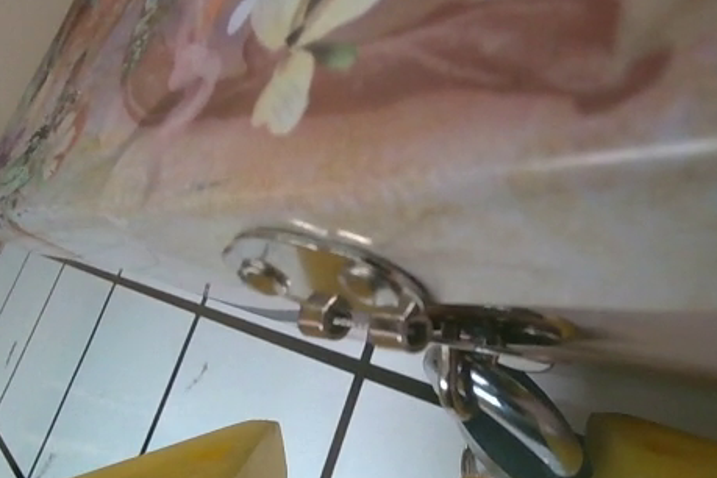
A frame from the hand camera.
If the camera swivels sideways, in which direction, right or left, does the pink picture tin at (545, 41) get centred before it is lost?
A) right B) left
A)
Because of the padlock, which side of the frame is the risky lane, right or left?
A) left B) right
B)
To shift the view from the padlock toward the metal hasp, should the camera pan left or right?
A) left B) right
A)
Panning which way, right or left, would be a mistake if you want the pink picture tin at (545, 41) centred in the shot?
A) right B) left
B)
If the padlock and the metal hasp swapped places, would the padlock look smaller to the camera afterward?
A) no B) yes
A)
